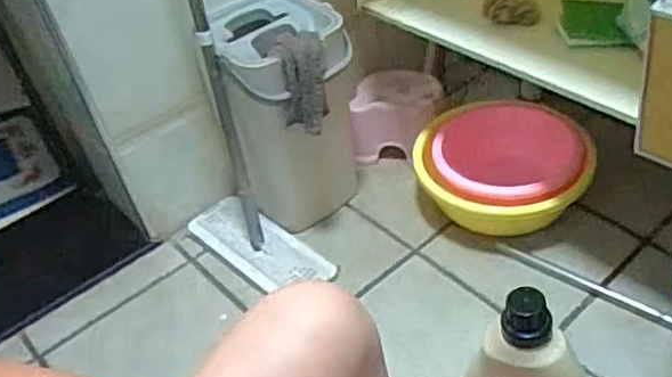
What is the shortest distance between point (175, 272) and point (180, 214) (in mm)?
134

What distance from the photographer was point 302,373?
47.4 centimetres

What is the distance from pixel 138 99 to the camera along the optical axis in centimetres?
120.8

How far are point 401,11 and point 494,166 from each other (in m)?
0.388

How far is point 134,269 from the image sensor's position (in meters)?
1.295

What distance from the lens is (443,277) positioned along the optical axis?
1.176 meters

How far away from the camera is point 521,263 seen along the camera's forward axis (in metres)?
1.157

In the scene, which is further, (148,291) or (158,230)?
(158,230)

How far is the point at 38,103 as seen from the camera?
133.9 centimetres

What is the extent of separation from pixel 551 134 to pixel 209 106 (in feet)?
2.170

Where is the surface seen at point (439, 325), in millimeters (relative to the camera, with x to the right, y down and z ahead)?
(176, 232, 1085)

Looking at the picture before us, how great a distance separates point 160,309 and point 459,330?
1.762 ft

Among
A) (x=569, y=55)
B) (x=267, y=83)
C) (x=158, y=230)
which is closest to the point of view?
(x=569, y=55)

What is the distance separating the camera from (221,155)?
4.113 feet

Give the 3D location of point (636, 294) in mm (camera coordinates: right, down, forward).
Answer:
(511, 180, 1063)

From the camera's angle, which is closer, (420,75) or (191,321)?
(191,321)

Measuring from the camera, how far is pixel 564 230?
4.070 feet

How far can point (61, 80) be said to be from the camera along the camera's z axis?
118.7 centimetres

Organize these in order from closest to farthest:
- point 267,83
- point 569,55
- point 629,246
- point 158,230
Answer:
point 569,55, point 267,83, point 629,246, point 158,230

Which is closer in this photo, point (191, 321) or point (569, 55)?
point (569, 55)

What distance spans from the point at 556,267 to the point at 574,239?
141 millimetres

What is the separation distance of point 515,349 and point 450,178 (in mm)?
482

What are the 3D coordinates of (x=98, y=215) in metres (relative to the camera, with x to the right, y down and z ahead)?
(-0.493, 0.059, 1.421)
